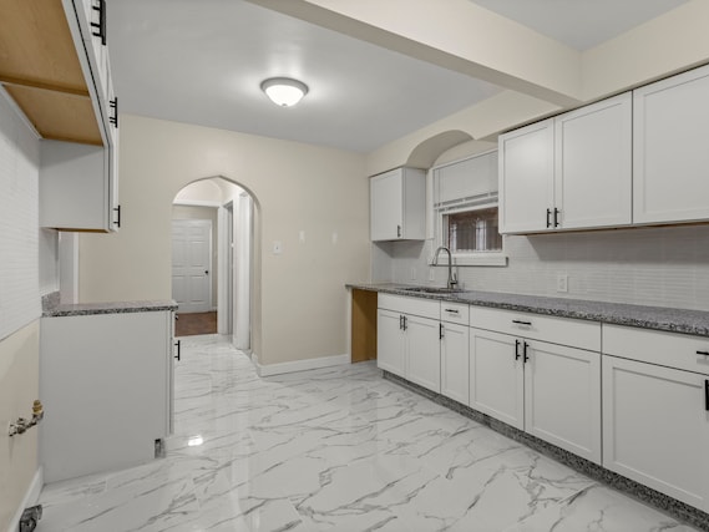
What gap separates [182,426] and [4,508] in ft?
4.26

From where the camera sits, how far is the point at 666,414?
1763mm

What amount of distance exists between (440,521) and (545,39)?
2549 millimetres

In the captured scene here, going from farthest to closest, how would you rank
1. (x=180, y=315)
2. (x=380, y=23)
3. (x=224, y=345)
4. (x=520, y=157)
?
(x=180, y=315), (x=224, y=345), (x=520, y=157), (x=380, y=23)

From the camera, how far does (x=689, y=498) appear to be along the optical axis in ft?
5.52

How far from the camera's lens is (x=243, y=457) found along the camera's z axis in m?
2.33

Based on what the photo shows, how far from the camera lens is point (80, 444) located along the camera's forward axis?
214 centimetres

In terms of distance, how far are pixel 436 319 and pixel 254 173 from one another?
2270 millimetres

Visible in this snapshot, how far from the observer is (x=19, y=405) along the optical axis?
66.6 inches

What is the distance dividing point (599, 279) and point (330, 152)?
2.89m

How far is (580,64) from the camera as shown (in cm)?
242

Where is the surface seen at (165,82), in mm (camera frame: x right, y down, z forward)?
(-1320, -1276, 2825)

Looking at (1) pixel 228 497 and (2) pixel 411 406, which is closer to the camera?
(1) pixel 228 497

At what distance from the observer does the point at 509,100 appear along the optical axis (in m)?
2.88

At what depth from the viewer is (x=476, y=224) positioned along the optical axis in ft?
12.4

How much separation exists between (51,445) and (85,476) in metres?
0.24

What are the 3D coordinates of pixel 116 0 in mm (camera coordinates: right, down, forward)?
(-1139, -1270, 1942)

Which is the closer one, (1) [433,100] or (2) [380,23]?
(2) [380,23]

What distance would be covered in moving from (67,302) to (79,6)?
2576mm

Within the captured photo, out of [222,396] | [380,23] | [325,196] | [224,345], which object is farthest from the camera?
[224,345]

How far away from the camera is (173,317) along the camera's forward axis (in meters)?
2.44

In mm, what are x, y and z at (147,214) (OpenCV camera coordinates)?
(-1767, -436, 3465)
